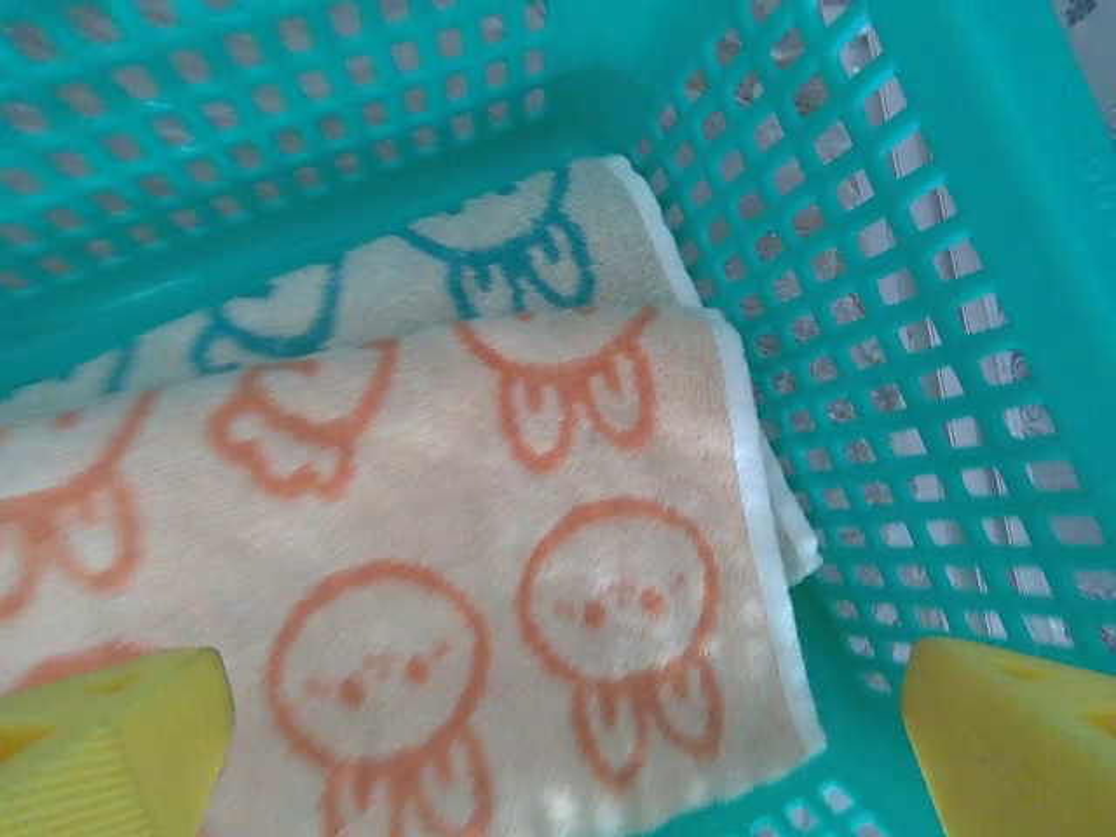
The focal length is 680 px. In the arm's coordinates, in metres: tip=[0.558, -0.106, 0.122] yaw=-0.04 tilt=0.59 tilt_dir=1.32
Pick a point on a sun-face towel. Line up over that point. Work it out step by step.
Sun-face towel: at (471, 553)
Spot straight below the gripper: (526, 610)
Gap right in the picture ≈ -0.013 m
Gap up in the picture ≈ 0.013 m
Picture right, in the arm's axes = (cos(yaw), sin(yaw)) = (cos(-0.04), sin(-0.04)) = (0.999, -0.040)
Picture up, in the arm's axes = (-sin(yaw), cos(yaw)) = (0.040, 0.999)
Move = gap right · picture right + gap up · picture up = -0.013 · (0.999, -0.040) + 0.013 · (0.040, 0.999) = (-0.012, 0.014) m
Target = tip + move = (0.558, -0.106) + (-0.012, 0.014) = (0.546, -0.092) m
Length of the move = √((-0.012)² + 0.014²) = 0.018 m
Already lined up (within 0.02 m)? 0.018 < 0.02, so yes
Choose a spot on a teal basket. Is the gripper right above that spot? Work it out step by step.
Teal basket: at (199, 149)
Spot straight below the gripper: (526, 610)
Gap right in the picture ≈ -0.072 m
Gap up in the picture ≈ 0.103 m
Picture right, in the arm's axes = (cos(yaw), sin(yaw)) = (cos(-0.04), sin(-0.04)) = (0.999, -0.040)
Picture up, in the arm's axes = (-sin(yaw), cos(yaw)) = (0.040, 0.999)
Move = gap right · picture right + gap up · picture up = -0.072 · (0.999, -0.040) + 0.103 · (0.040, 0.999) = (-0.068, 0.106) m
Target = tip + move = (0.558, -0.106) + (-0.068, 0.106) = (0.490, 0.000) m
Length of the move = √((-0.068)² + 0.106²) = 0.126 m
Lined up (within 0.02 m)? 0.126 ≥ 0.02, so no
